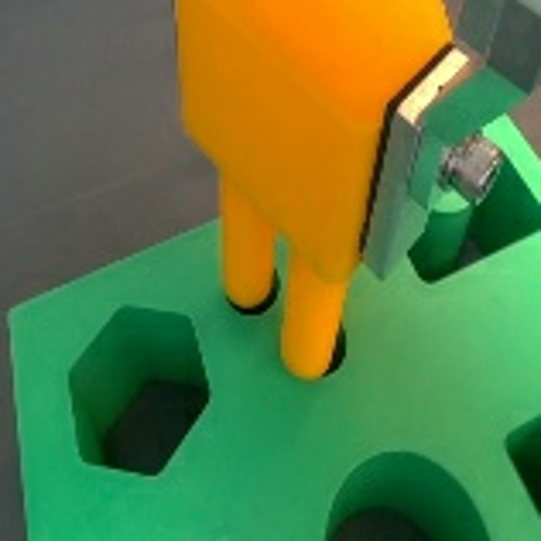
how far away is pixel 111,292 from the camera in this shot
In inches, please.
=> 8.4in
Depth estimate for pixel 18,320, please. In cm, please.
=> 20.8cm
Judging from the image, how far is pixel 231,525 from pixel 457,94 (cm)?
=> 12.2cm
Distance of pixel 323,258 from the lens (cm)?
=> 14.2cm
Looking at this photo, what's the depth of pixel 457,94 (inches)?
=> 4.2in
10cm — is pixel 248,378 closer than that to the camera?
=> no
